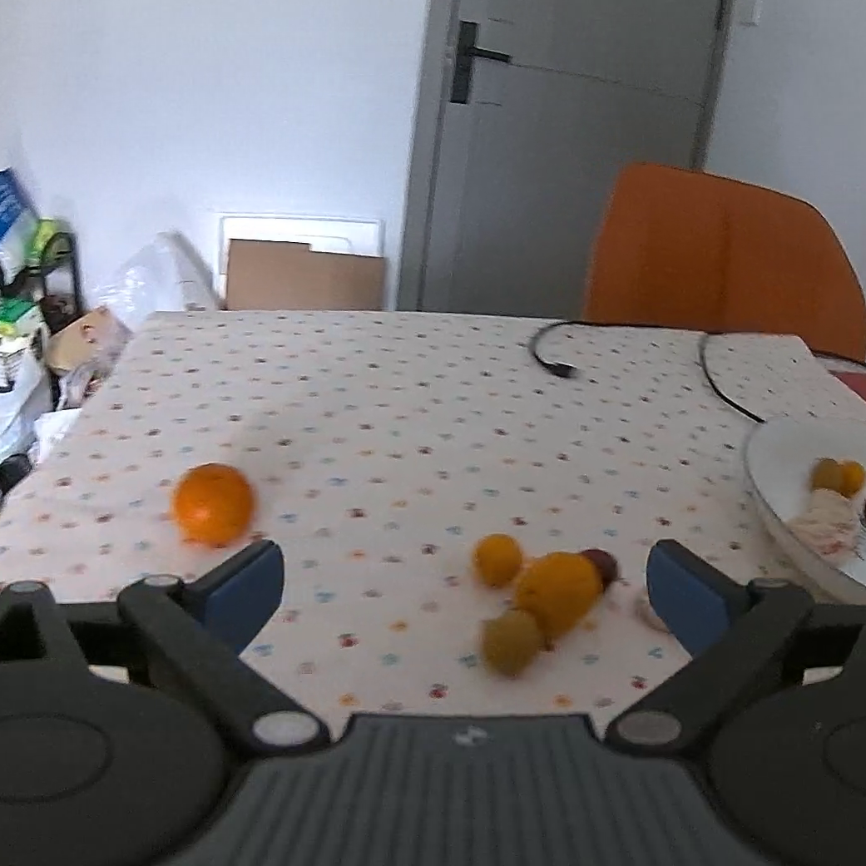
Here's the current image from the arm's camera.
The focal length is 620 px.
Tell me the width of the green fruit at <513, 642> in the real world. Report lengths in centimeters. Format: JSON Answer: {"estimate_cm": 2.7}
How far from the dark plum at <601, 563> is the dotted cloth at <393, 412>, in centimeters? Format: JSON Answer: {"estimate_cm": 19.1}
